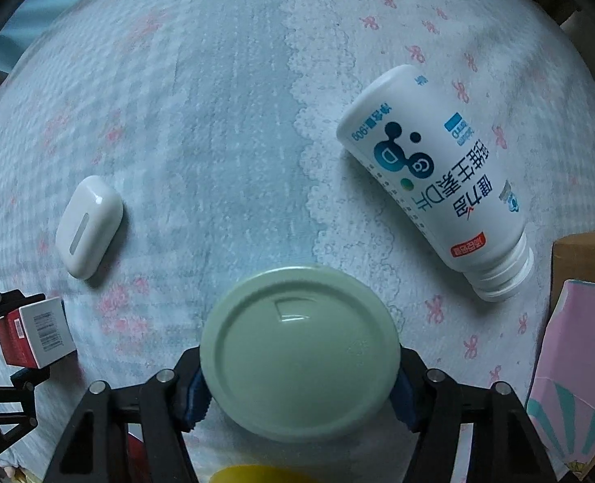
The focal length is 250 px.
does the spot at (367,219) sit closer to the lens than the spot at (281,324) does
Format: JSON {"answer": false}
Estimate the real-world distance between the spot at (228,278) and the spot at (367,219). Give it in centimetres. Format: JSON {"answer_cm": 7.0}
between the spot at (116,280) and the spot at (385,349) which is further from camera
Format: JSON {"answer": "spot at (116,280)"}
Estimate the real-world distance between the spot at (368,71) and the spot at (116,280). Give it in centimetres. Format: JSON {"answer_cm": 18.3}
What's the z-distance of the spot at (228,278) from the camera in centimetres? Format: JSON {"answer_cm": 11.3}
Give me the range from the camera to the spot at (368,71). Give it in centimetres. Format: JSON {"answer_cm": 11.2}
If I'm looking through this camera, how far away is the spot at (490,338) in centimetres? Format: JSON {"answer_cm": 10.8}
